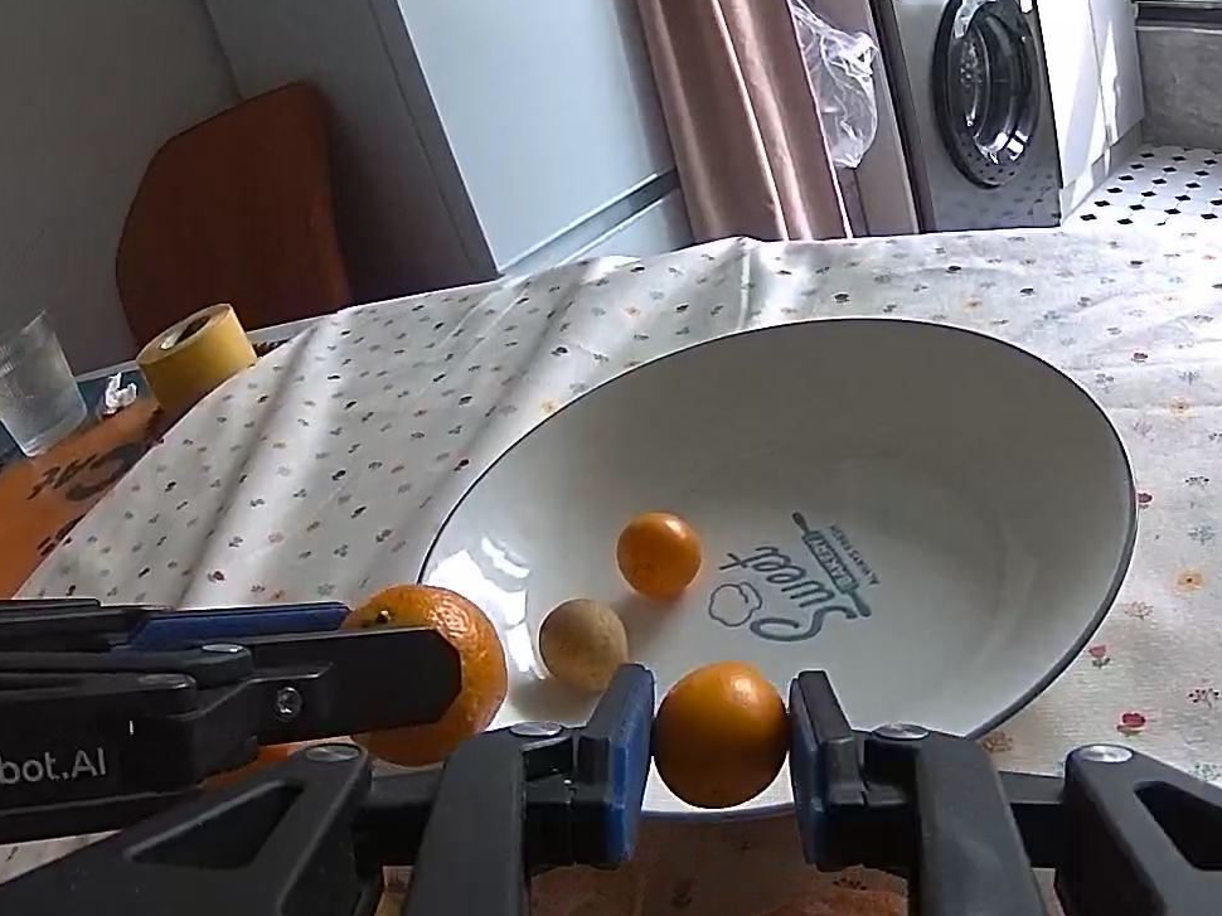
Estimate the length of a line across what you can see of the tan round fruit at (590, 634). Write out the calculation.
Physical size ≈ 2.6 cm
Endpoints: (553, 679), (612, 609)
Apparent size = √((612 − 553)² + (679 − 609)²) = 92 px
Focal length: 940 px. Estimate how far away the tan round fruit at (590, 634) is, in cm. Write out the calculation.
Depth = focal length × physical size ÷ apparent size = 940 × 2.6 ÷ 92 = 26.6 cm
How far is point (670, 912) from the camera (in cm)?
20.3
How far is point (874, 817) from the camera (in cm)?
9.2
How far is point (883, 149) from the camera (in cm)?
158.3
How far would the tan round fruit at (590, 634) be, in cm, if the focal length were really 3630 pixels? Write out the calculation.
Depth = focal length × physical size ÷ apparent size = 3630 × 2.6 ÷ 92 = 102.6 cm
